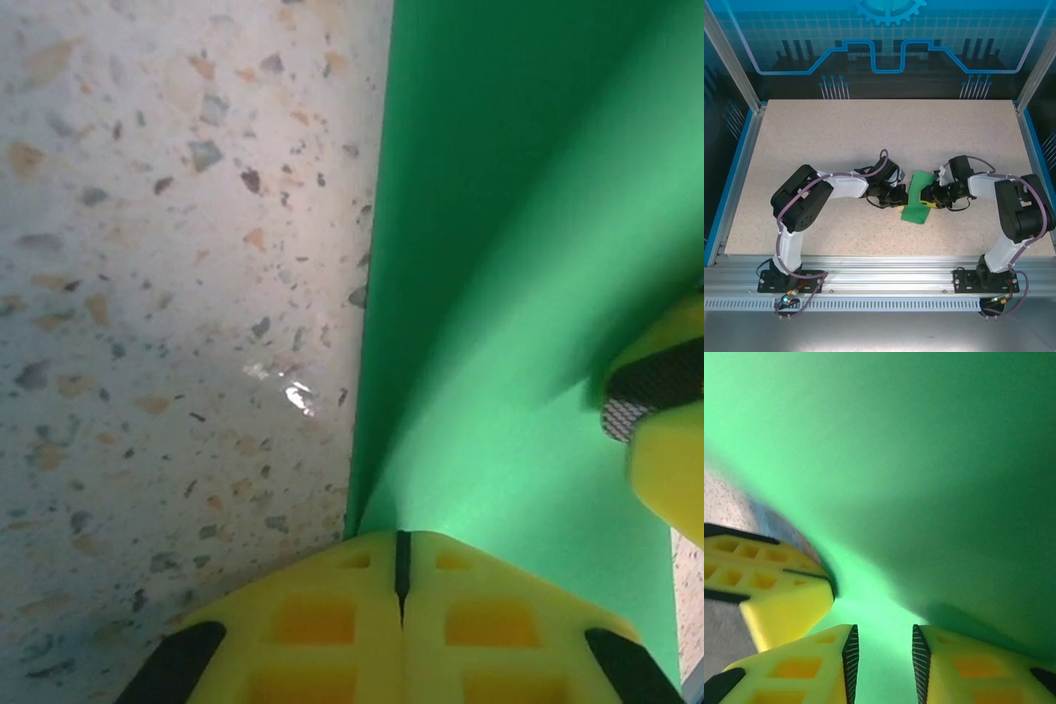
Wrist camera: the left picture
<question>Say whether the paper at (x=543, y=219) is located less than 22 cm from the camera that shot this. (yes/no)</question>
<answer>yes</answer>
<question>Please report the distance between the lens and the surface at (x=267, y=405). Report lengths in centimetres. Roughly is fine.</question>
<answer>7 cm</answer>
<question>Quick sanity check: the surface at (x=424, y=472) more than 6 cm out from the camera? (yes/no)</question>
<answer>yes</answer>
